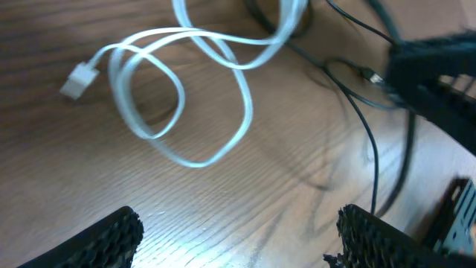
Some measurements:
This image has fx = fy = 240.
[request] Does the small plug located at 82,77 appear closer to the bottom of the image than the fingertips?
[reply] Nope
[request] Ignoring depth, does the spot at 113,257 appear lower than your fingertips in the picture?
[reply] Yep
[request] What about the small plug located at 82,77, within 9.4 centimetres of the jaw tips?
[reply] Nope
